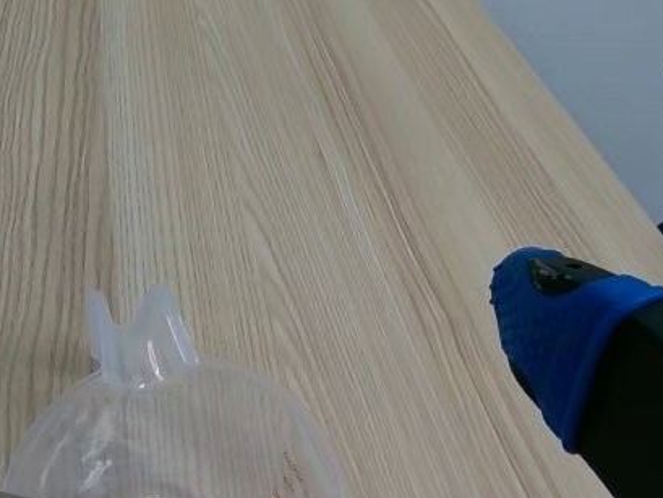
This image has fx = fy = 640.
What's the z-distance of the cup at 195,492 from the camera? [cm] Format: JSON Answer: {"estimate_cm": 23.5}
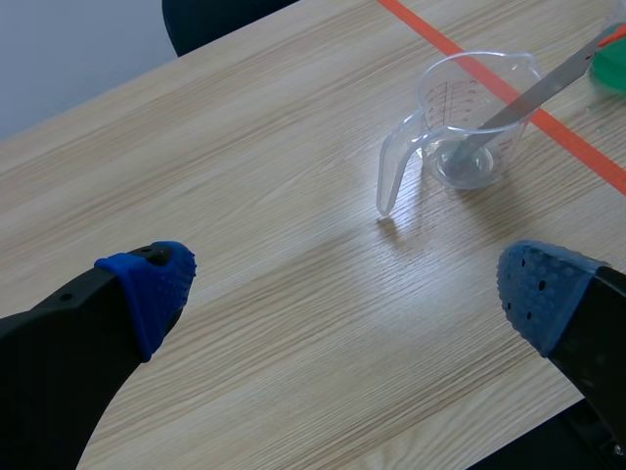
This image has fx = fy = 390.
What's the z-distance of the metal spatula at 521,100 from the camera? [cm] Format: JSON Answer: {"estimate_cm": 27.8}
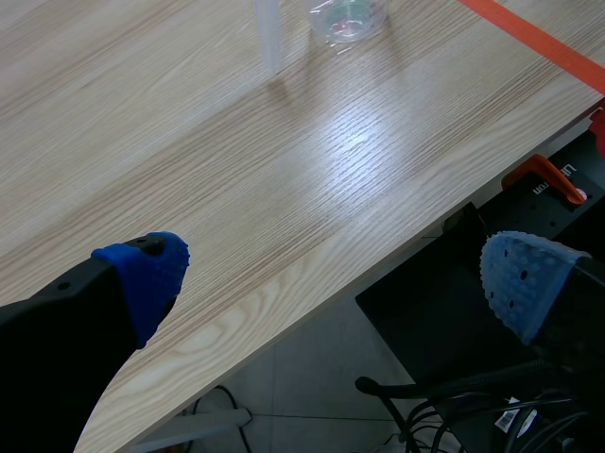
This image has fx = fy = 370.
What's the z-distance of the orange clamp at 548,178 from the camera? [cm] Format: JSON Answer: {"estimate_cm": 47.1}
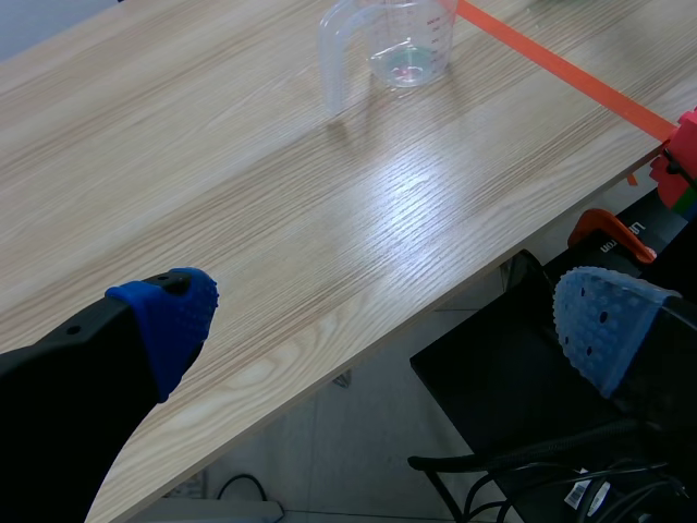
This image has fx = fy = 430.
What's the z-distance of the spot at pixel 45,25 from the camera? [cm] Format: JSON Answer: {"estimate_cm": 73.1}
